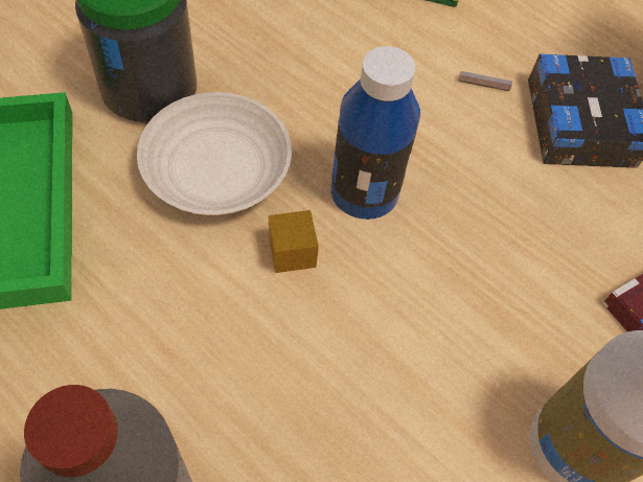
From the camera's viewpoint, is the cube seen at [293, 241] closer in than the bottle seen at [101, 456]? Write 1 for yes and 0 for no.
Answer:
0
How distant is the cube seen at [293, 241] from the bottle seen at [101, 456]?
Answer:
About 0.226 m.
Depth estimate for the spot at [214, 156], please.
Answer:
About 0.517 m from the camera.
